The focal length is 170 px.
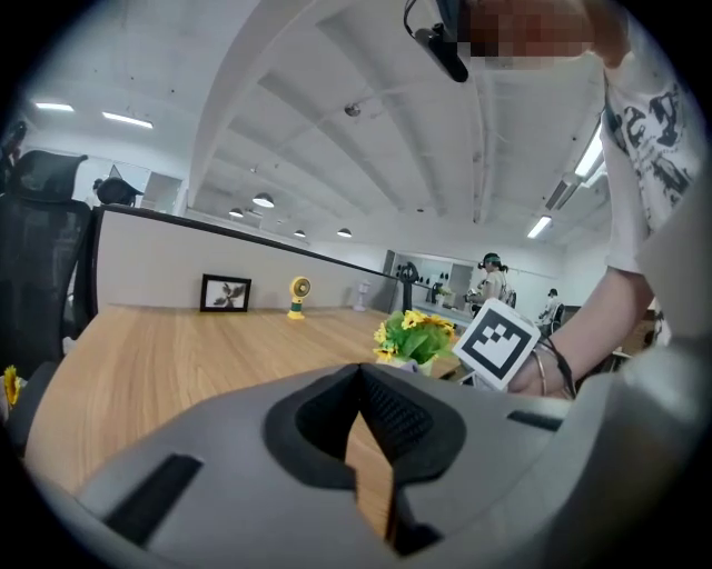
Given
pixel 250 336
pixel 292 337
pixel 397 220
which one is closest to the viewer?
pixel 250 336

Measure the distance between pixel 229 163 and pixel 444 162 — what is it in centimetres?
521.4

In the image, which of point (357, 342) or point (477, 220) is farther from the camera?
point (477, 220)

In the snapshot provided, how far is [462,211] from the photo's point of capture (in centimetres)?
439.8

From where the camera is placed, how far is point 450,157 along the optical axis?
2598 millimetres

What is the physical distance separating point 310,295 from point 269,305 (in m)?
0.206

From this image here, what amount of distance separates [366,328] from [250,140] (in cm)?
462.2

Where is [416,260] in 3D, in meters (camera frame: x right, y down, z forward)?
(2.237, -0.815, 6.046)

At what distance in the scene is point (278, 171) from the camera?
3.942 metres

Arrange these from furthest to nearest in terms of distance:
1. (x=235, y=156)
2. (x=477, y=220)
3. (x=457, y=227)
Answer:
(x=457, y=227) → (x=477, y=220) → (x=235, y=156)

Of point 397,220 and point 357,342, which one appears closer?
point 357,342

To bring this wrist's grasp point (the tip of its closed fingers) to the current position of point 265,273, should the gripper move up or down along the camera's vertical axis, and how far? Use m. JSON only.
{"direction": "up", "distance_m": 0.083}

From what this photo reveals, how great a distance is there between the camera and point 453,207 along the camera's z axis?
171.73 inches

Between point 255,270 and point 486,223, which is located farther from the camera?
point 486,223

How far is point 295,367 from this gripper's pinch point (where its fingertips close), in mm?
245

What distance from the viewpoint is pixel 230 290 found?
44.6cm

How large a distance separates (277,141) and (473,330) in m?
4.605

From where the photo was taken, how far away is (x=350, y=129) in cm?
256.6

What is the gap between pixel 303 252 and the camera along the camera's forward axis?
2.230 feet

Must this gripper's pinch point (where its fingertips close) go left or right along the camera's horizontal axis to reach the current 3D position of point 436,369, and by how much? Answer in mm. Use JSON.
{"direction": "right", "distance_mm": 202}

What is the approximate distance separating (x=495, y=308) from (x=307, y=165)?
491.3cm

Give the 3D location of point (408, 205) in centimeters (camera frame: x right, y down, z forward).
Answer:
(170.5, -254.6, 508.8)

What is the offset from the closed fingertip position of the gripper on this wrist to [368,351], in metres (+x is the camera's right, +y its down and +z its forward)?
(0.025, 0.138, 0.328)

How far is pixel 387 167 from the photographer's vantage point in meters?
3.518

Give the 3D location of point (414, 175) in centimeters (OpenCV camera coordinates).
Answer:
(138.8, -260.0, 352.8)

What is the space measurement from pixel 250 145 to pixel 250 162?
0.745 meters

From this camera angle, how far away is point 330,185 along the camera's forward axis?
445.9cm
